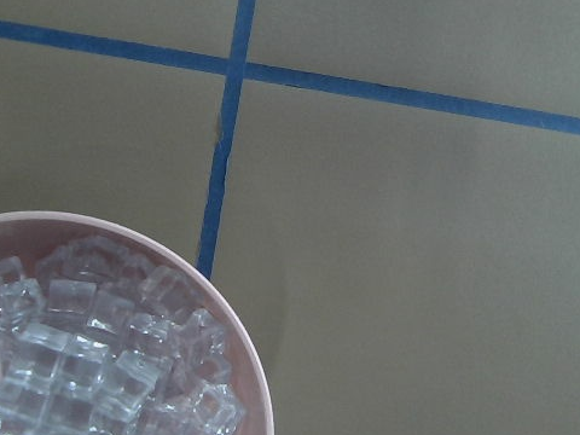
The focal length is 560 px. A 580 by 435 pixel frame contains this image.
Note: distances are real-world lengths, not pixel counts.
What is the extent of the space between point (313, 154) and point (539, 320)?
17.6 centimetres

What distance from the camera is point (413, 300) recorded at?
34.7cm

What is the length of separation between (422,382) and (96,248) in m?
0.211

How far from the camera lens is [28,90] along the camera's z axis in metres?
0.332

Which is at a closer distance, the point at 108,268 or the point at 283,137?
the point at 108,268

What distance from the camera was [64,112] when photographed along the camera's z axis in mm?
334

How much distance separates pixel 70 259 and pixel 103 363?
0.057 meters

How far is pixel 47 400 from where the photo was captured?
0.275m

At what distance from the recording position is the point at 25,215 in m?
0.238

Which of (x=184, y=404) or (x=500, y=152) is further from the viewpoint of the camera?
(x=500, y=152)

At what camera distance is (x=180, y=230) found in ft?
1.111

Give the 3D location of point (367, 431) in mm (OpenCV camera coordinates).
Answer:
(48, 134, 346)

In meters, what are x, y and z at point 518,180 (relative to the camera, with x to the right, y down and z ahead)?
(0.142, -0.023, 0.349)

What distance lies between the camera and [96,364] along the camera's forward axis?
0.275m

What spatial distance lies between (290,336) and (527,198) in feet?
0.559

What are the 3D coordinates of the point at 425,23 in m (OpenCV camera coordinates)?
(0.083, -0.119, 0.345)

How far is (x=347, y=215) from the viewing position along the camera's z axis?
1.128ft

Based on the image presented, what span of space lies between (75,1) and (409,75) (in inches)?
8.08

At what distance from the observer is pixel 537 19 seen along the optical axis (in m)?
0.348

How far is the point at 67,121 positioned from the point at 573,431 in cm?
36.9

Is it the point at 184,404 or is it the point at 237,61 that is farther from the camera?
the point at 237,61
